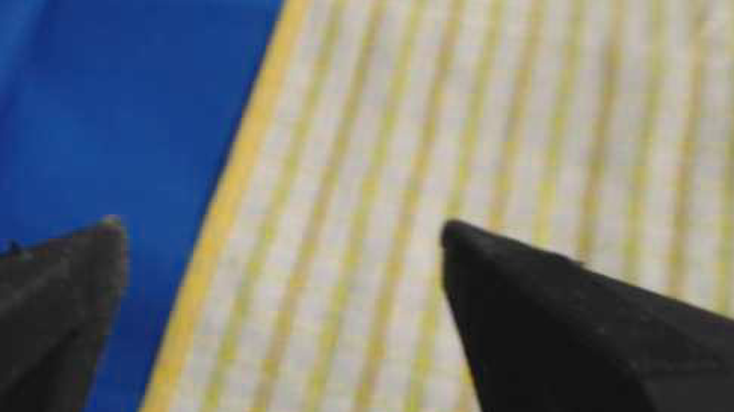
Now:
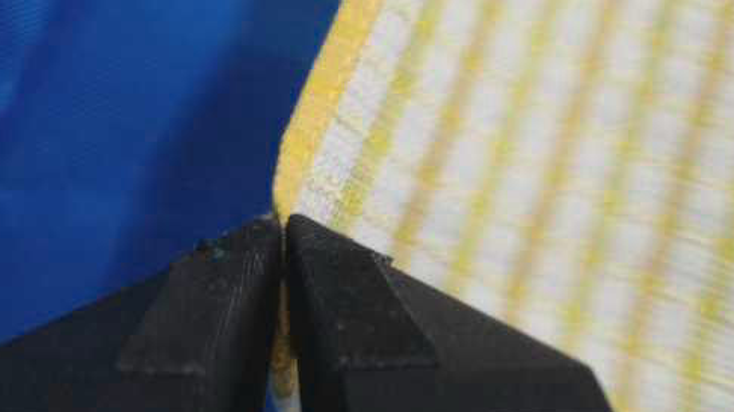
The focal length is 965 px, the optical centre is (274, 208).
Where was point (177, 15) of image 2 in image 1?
[39, 223]
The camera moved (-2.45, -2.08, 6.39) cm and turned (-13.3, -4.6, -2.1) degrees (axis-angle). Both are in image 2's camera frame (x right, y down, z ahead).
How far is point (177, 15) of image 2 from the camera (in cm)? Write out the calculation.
Match in image 1: (39, 223)
Lens distortion: small
With the camera's turn undone = (39, 223) rotated by (13.3, 4.6, 2.1) degrees = (119, -10)
Parallax in x = 119 - 177 = -58 px
Pixels from centre = 119 - 274 = -155 px
Depth = (focal length × move right - pixels from centre × move ahead) / parallax = (965 × (-2.45) - (-155) × 6.39) / (-58) = (-2364.25 - (-990.45)) / (-58) = -1373.8 / (-58) = 23.7 cm
